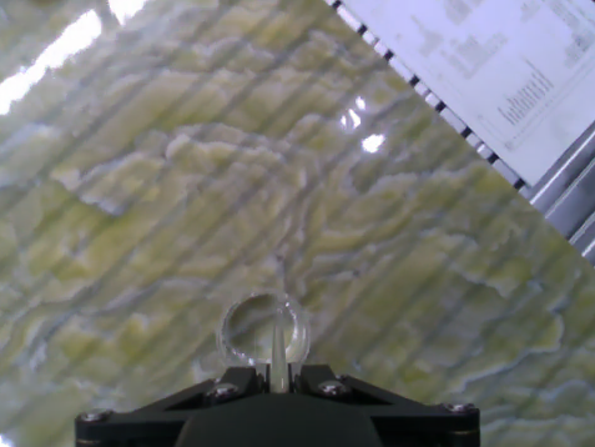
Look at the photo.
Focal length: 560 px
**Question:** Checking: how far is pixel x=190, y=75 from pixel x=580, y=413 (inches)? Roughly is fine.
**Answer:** 21 inches.

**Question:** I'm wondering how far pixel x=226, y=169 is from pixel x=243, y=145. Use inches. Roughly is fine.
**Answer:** 1 inch.

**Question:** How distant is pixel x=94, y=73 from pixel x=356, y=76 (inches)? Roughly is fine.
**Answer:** 10 inches.

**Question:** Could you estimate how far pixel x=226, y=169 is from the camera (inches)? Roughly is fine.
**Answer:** 22 inches.

